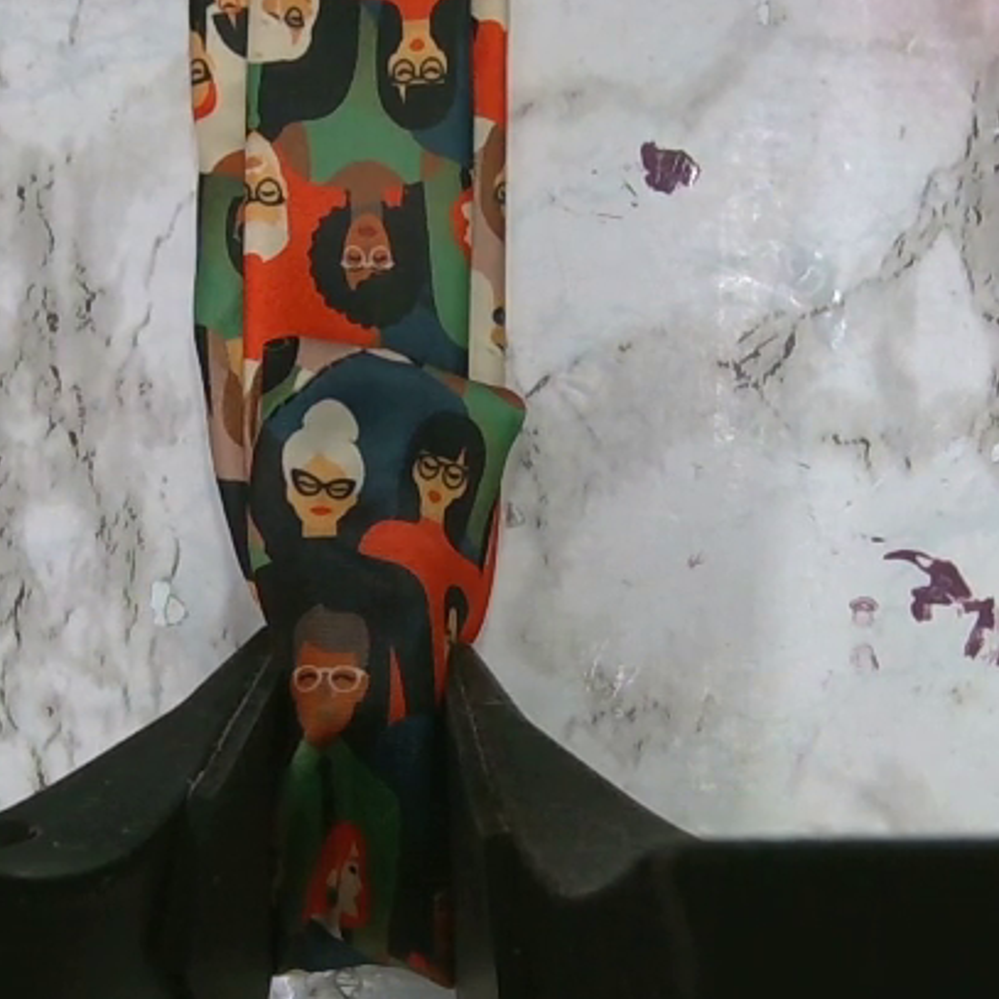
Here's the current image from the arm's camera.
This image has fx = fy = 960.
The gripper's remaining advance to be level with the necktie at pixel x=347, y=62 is 6.5 centimeters.
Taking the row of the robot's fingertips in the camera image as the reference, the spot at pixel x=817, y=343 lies above it.
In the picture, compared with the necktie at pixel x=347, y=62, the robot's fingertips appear lower.
